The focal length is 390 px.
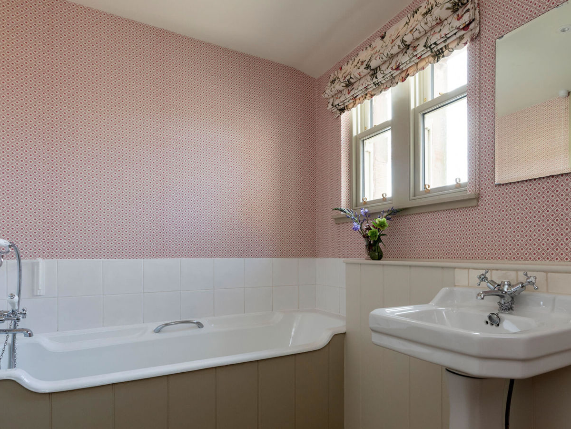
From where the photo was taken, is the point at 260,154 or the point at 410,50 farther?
the point at 260,154

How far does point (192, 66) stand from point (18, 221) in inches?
59.6

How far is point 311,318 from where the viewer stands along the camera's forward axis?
290 cm

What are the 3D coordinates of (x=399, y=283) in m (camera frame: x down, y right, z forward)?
(0.34, 0.56, 1.92)

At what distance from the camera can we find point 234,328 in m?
2.67

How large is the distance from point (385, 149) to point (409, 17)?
0.87 metres

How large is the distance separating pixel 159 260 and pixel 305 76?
193cm

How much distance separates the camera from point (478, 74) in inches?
74.5

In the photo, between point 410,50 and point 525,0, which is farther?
point 410,50

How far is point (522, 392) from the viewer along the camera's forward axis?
1373 millimetres

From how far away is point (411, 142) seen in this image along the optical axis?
237cm

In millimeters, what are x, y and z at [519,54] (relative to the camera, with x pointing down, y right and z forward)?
(-691, 1012, 1694)

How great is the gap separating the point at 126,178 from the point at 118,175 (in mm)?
52

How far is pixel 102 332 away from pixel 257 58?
225 centimetres

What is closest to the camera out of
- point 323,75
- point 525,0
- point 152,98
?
point 525,0

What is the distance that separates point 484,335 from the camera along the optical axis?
39.5 inches

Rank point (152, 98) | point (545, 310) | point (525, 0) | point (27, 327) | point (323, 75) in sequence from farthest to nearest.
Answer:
point (323, 75), point (152, 98), point (27, 327), point (525, 0), point (545, 310)

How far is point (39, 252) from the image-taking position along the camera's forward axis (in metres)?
2.29

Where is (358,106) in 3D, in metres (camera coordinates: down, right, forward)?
(-0.83, 0.56, 3.02)

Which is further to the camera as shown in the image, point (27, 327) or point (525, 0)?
point (27, 327)

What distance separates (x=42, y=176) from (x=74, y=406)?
1.37 m

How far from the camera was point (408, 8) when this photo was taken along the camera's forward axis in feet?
7.68

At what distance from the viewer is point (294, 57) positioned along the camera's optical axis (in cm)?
309
